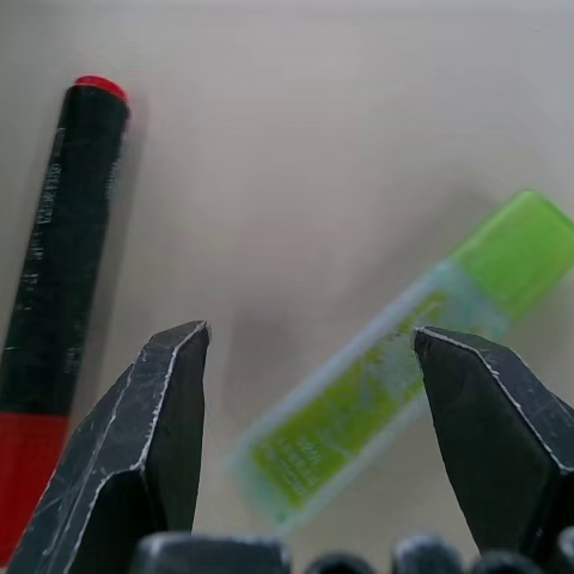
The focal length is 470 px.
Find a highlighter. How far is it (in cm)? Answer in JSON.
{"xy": [408, 354], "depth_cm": 11.6}
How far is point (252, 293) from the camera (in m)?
0.129
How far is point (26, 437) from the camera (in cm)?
10.6
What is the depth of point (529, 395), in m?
0.068
